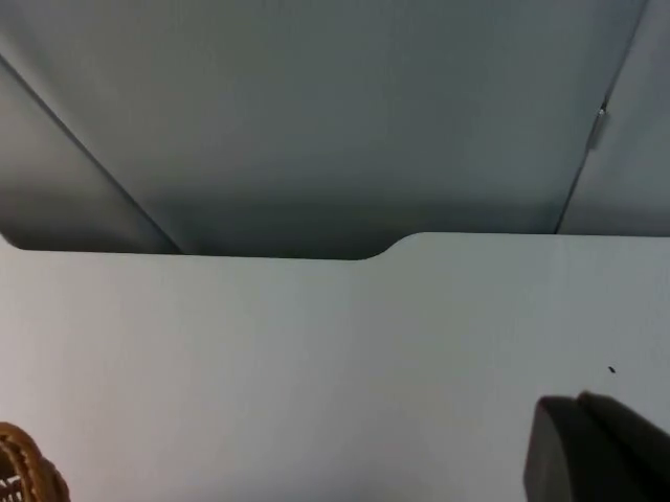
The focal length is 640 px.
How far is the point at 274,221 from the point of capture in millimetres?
641

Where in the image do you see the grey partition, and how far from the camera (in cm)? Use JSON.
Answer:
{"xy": [315, 116], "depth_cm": 47.5}

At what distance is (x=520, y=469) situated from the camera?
0.48 meters

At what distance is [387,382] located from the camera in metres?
0.53

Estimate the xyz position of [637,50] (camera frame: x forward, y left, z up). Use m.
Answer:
(0.382, -0.180, 0.130)

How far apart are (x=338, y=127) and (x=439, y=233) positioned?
0.490 ft

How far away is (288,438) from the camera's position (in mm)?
520

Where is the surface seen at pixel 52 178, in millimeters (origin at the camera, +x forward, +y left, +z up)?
(608, 265, 86)

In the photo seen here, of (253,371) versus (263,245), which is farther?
(263,245)

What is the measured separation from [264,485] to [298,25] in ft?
1.13

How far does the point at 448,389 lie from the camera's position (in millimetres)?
516

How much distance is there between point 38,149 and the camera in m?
0.56

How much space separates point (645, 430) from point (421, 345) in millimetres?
433

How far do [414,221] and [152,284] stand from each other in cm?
25.5

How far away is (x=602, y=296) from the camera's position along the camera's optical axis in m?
0.53

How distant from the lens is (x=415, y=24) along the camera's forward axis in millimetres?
383

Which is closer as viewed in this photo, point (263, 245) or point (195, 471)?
point (195, 471)

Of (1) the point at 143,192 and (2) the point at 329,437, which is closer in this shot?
(2) the point at 329,437
